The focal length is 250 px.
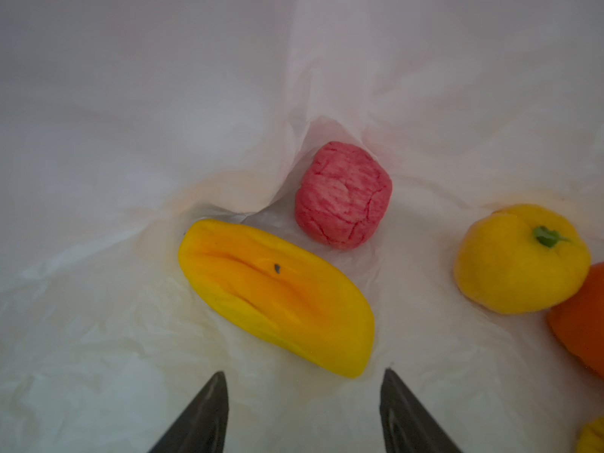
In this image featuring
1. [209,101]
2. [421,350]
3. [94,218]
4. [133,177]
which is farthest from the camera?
[209,101]

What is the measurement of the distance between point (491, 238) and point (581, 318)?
0.070 meters

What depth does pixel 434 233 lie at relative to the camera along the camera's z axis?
0.218 meters

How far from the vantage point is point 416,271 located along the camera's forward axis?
0.638 feet

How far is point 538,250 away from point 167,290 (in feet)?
0.738

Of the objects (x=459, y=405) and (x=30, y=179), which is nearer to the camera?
(x=459, y=405)

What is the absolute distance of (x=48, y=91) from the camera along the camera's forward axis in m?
0.282

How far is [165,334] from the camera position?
0.498 ft

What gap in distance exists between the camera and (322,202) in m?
0.163

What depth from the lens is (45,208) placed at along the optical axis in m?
0.193

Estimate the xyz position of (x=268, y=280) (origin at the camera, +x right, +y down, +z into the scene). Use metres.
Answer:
(-0.020, 0.030, 0.148)

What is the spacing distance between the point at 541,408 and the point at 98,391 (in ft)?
0.823

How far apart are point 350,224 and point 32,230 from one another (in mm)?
223

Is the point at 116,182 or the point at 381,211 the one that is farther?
the point at 116,182

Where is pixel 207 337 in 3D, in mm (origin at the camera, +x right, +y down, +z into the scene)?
(-57, 63, 152)

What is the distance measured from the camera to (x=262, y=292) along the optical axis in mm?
145

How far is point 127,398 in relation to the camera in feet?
0.439

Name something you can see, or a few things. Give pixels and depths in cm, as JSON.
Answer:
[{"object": "red-pink fruit", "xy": [342, 196], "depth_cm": 16.0}, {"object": "elongated yellow-orange fruit", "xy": [275, 294], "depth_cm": 14.4}]
